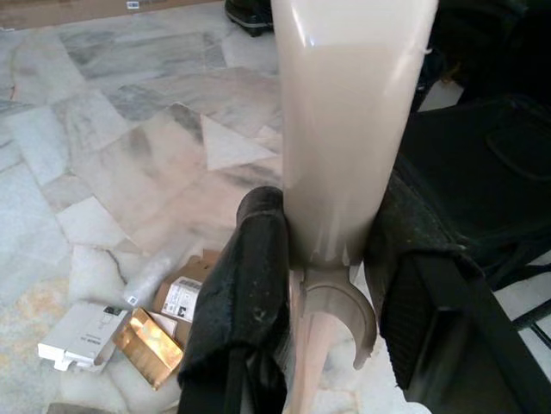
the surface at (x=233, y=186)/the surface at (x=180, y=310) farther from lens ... surface at (x=233, y=186)
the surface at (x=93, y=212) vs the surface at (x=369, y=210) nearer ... surface at (x=369, y=210)
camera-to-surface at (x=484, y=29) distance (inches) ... 35.1
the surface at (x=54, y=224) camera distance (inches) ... 35.0
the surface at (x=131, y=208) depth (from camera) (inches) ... 36.4
